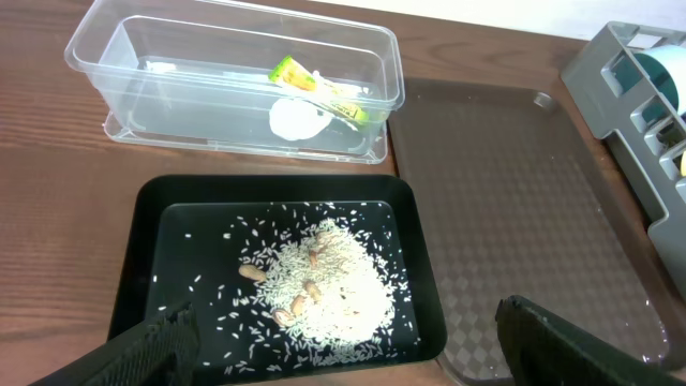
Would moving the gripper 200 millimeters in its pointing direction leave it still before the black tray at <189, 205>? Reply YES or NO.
YES
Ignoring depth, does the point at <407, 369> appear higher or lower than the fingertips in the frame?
lower
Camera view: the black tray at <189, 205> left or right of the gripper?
left
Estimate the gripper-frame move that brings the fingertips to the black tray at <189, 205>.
162 millimeters left / 97 millimeters down / 247 millimeters forward
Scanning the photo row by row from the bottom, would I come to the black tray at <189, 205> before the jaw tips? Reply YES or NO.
NO
